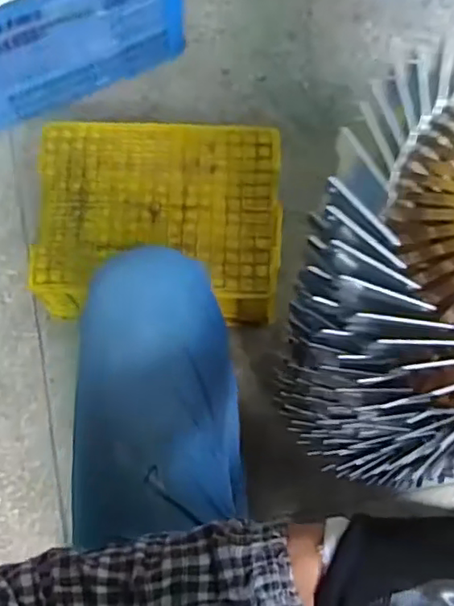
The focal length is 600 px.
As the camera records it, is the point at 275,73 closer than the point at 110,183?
No

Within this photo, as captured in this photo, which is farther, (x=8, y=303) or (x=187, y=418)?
(x=8, y=303)

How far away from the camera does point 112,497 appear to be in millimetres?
530

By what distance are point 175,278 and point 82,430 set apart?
0.569 ft

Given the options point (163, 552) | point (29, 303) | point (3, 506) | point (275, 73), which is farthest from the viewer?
point (275, 73)

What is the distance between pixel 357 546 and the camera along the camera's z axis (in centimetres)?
33.8

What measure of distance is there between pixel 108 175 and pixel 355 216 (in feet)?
2.00

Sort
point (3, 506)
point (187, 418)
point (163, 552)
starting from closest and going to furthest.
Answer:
point (163, 552)
point (187, 418)
point (3, 506)

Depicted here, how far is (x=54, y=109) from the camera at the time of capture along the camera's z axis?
115.1cm

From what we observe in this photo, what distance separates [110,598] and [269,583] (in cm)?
9.9

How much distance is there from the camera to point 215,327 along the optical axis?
61.7 centimetres

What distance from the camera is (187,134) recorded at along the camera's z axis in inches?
39.43

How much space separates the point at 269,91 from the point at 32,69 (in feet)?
1.35

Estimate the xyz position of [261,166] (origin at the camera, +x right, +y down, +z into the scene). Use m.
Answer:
(0.052, -0.201, 0.981)

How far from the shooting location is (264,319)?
103.7 cm

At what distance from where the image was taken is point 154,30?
3.589 ft

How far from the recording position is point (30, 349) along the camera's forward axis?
1025mm

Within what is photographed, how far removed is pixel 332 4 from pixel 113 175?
541 mm

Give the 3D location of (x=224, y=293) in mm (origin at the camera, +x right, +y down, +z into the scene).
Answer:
(-3, -7, 928)

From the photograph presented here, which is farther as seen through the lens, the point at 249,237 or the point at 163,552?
the point at 249,237

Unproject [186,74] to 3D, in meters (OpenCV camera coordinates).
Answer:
(-0.075, -0.403, 1.182)

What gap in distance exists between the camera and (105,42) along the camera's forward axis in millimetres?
1066

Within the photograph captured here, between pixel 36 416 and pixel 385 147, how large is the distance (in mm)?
745
